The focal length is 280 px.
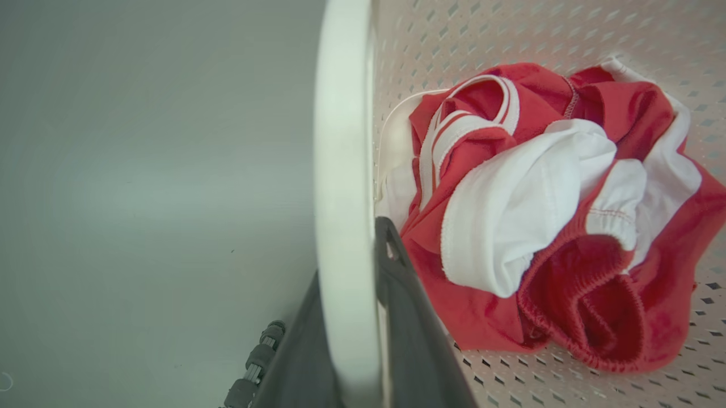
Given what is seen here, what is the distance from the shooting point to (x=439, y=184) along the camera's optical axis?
5.79 inches

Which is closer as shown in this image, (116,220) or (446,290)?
(446,290)

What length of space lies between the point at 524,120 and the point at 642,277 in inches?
4.41

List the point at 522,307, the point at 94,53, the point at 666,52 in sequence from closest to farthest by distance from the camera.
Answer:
the point at 522,307
the point at 666,52
the point at 94,53

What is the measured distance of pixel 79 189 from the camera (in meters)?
0.31

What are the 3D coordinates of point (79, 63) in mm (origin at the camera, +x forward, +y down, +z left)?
(306, -187, 346)

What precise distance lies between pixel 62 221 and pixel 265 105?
28.4cm

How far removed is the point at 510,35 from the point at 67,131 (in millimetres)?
472

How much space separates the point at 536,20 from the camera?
16.4 centimetres

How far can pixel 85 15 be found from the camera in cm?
30.4

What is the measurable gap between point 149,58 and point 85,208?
0.645 ft

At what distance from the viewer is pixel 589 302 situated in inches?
5.60

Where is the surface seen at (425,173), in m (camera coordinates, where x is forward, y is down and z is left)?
(0.160, -0.026, -0.035)

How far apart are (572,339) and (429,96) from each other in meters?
0.16

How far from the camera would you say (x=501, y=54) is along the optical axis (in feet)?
0.59

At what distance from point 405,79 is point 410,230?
9.9 centimetres

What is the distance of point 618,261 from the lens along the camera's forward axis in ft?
0.42

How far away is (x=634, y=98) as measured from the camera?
162 millimetres

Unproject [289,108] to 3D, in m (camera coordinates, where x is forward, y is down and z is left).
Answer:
(0.332, -0.133, 0.092)

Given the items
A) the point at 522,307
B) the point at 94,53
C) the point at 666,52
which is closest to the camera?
the point at 522,307

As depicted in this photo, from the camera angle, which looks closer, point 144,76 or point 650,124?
point 650,124

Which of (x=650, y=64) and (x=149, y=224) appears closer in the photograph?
(x=650, y=64)

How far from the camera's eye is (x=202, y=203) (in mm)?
318
